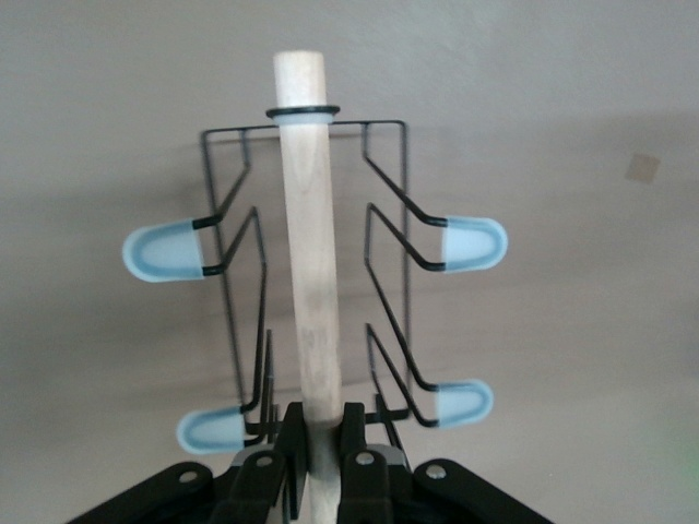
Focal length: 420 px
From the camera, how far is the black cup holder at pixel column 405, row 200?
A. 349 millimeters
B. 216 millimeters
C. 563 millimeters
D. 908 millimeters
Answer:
A
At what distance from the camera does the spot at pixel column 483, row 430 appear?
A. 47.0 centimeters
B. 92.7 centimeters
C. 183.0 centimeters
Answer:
A
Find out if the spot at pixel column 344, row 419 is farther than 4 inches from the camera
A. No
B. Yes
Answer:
B
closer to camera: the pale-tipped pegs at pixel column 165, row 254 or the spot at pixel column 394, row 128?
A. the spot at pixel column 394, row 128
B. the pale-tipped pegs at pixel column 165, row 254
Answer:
B
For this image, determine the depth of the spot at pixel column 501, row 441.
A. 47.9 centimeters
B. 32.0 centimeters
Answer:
A
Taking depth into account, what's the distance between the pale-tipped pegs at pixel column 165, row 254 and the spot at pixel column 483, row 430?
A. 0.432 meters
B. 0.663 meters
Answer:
A
